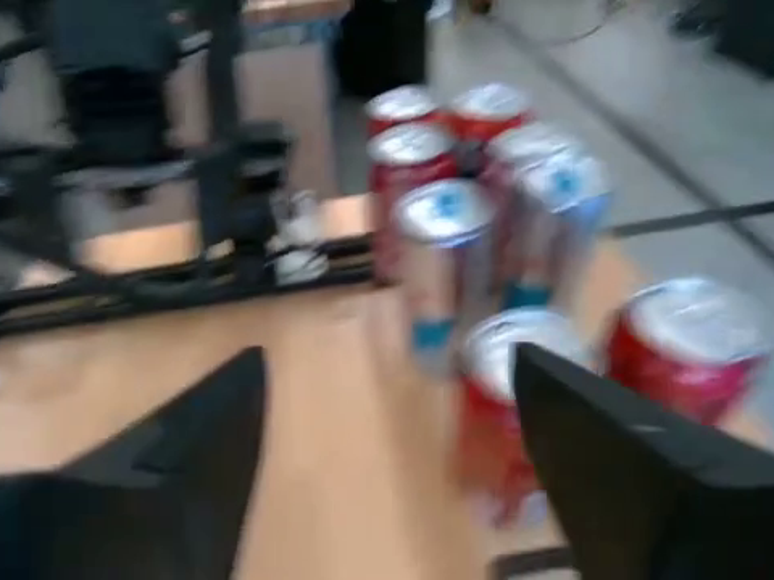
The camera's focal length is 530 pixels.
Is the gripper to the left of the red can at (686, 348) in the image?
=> yes
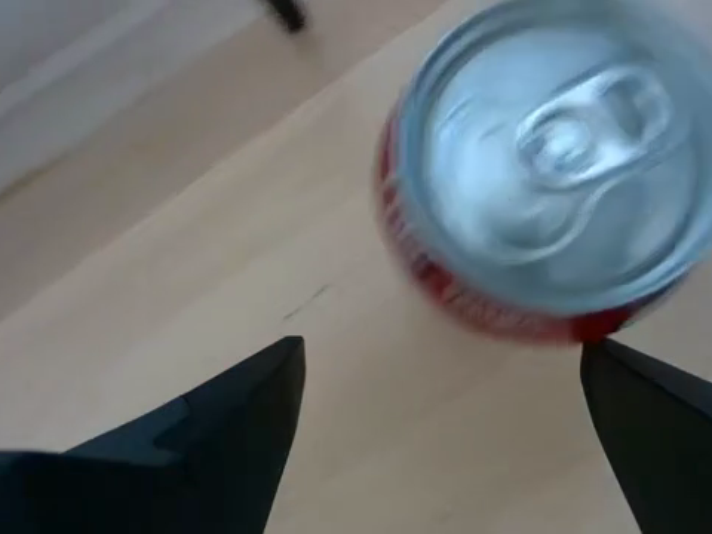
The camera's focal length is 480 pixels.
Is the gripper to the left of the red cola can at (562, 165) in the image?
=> yes
